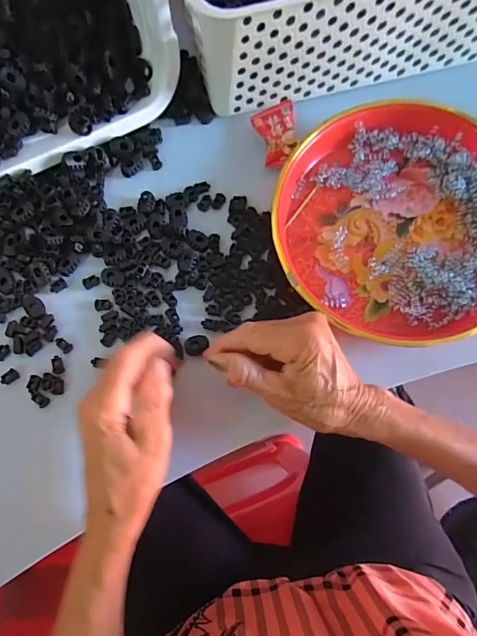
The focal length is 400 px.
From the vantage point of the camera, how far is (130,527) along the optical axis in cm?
24.1

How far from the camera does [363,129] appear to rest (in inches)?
16.17

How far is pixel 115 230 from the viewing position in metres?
0.370

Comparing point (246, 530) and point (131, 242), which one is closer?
point (131, 242)

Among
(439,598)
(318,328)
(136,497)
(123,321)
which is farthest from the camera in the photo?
(439,598)

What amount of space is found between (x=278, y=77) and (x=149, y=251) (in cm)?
18.7

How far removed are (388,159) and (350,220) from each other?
2.70 inches

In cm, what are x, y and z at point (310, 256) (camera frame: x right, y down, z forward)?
(6.2, -5.1, 38.7)

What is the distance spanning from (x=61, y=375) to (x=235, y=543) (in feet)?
1.055

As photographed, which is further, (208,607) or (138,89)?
(138,89)

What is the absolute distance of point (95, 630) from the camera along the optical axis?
238mm

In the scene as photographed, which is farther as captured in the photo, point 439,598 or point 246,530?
point 246,530

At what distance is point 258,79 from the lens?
38.8 cm

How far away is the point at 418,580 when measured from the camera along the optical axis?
0.396 meters

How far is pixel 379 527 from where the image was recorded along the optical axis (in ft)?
1.598

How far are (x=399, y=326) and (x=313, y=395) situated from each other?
136 mm

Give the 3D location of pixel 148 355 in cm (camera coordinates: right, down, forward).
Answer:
(-6.5, 2.9, 27.4)

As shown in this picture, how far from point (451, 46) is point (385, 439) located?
36.3cm

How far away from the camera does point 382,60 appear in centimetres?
41.4

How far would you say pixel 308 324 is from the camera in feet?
0.920

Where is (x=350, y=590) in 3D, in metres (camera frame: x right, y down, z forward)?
(0.105, 0.262, 0.360)

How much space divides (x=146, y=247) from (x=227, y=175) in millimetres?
108

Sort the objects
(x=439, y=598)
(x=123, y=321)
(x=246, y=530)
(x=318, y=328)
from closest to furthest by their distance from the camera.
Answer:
1. (x=318, y=328)
2. (x=123, y=321)
3. (x=439, y=598)
4. (x=246, y=530)
